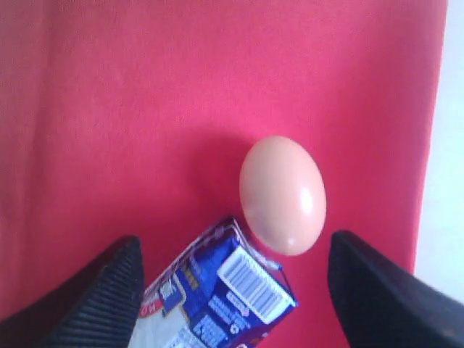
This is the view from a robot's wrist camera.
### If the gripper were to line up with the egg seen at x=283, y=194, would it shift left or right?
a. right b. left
a. right

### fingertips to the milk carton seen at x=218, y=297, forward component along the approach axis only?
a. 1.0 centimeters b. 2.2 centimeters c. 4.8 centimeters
b. 2.2 centimeters

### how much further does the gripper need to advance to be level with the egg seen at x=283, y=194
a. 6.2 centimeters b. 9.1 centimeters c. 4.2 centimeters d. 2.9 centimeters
c. 4.2 centimeters

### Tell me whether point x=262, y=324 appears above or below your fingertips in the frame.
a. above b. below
b. below

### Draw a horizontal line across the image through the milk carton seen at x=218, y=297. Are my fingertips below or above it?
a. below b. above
b. above

